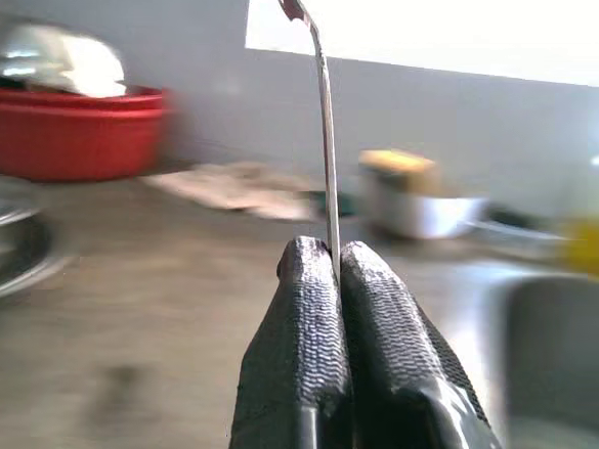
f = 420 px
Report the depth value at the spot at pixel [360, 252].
9 cm
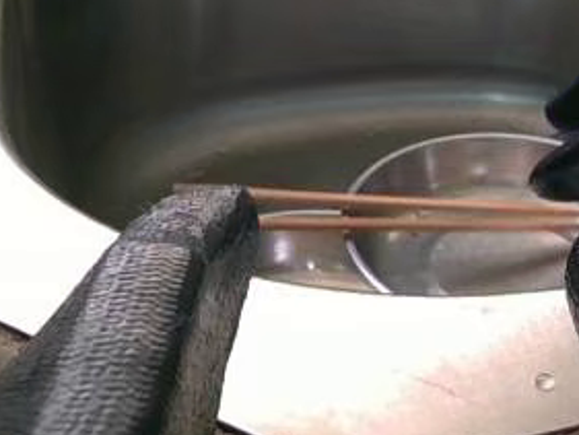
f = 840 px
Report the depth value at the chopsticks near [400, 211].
44 cm
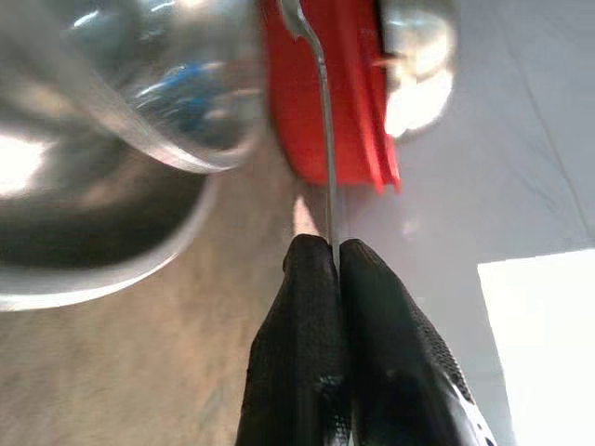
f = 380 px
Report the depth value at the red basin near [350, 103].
31 cm
